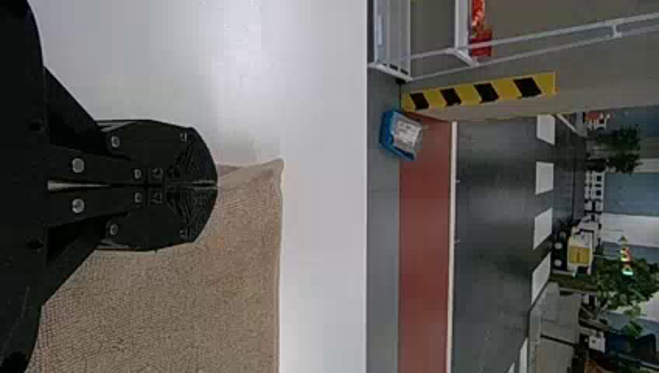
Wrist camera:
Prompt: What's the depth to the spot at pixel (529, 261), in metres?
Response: 5.28 m

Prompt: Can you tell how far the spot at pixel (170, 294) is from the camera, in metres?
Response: 0.23 m

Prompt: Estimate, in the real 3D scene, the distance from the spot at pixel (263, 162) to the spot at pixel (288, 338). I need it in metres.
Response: 0.17 m

